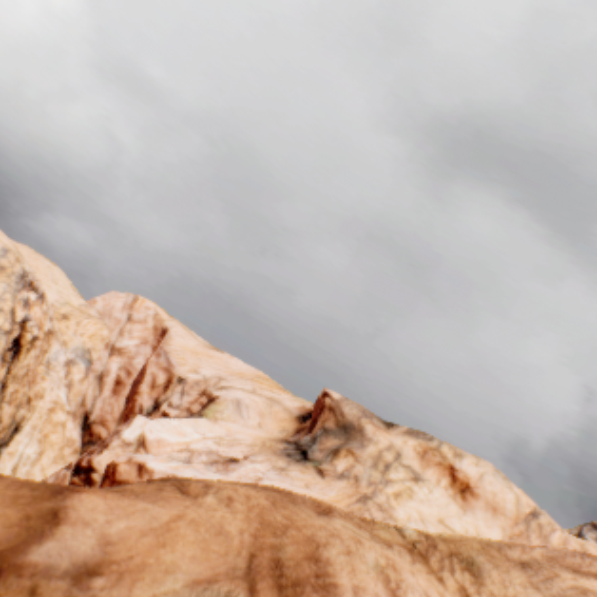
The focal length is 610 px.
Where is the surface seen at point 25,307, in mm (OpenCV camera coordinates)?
(-16141, 605, 36469)

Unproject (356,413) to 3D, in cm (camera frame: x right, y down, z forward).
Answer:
(384, 764, 3963)

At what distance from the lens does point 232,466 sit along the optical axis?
34580 millimetres

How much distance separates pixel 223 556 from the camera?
624 cm

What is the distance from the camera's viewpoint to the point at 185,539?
6.19m

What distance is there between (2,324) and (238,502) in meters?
31.3

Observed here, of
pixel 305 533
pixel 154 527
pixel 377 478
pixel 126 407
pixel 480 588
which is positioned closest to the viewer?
pixel 154 527

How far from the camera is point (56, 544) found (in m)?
5.14

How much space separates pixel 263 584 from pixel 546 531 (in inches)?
1375

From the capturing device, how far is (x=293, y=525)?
24.4 ft

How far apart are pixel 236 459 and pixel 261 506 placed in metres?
28.7

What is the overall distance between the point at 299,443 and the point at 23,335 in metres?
18.1

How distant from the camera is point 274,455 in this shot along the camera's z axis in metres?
36.3

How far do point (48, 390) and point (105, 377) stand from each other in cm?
671

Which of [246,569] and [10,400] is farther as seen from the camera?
[10,400]

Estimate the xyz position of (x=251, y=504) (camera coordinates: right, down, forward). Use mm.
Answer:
(-566, 2562, 7470)

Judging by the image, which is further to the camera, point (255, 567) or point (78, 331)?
point (78, 331)

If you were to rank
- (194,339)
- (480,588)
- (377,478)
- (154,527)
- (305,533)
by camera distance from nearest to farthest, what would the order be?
(154,527) < (305,533) < (480,588) < (377,478) < (194,339)

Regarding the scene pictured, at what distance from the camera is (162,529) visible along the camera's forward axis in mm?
6120

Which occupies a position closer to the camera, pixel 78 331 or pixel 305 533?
pixel 305 533

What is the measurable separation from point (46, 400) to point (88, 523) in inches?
1572

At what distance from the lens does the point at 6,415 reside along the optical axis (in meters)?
37.1

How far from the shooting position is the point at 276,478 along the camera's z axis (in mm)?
32830
